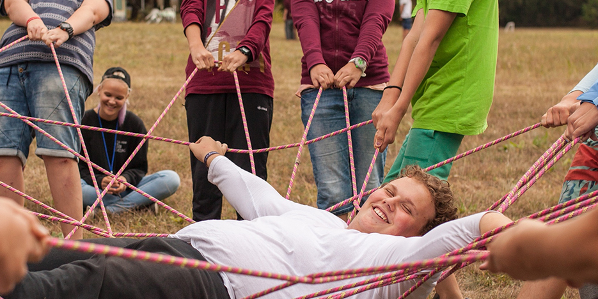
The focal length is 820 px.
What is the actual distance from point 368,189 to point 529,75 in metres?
11.5

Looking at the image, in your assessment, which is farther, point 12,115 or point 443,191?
point 12,115

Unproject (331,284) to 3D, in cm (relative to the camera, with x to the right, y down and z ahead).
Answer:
(10, 42, 256)

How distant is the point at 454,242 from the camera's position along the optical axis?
94.6 inches

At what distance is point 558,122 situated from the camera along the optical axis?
3042 millimetres

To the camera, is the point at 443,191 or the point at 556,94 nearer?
the point at 443,191

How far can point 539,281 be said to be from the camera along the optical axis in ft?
10.5

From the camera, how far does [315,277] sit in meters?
2.07

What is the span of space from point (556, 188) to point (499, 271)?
4957mm

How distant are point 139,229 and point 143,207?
492 mm

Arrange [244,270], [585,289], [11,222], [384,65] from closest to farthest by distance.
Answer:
[11,222]
[244,270]
[585,289]
[384,65]

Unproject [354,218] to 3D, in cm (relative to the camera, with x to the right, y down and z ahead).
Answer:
(20, 25, 298)

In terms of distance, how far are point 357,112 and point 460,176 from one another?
2563 mm

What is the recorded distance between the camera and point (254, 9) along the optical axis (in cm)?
443

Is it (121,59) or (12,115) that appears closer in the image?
(12,115)

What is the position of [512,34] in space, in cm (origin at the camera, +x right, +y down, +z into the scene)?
(868, -472, 3425)

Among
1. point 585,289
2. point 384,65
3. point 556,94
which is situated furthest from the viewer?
point 556,94

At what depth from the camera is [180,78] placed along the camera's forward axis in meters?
12.8

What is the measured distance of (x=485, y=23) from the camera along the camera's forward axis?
361 centimetres

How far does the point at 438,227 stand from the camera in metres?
2.44

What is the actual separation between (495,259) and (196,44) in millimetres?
3068

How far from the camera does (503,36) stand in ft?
106

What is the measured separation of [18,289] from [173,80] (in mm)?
10571
